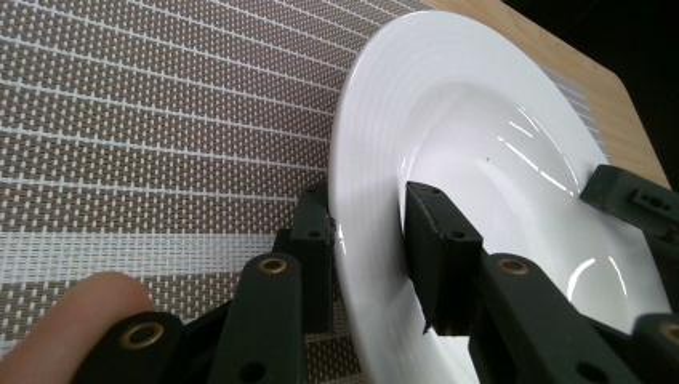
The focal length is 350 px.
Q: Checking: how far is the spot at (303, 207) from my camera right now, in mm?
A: 85
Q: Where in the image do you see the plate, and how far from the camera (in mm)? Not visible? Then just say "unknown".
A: (482, 135), 174 mm
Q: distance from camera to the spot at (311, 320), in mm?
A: 77
